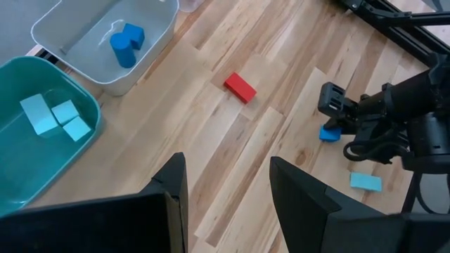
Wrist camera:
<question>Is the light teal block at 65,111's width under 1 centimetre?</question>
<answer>No</answer>
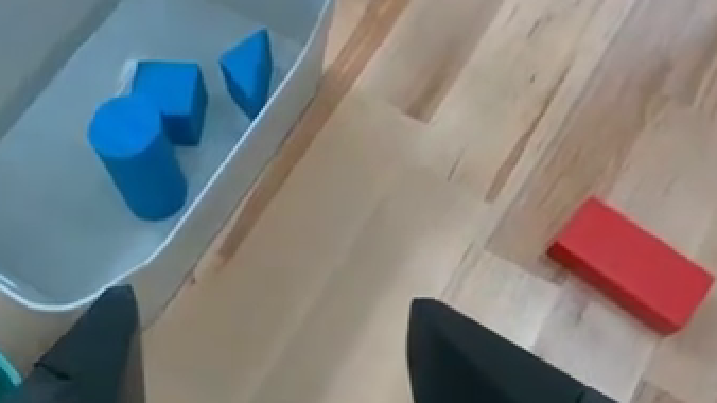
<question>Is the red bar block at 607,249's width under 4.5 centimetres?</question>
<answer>Yes</answer>
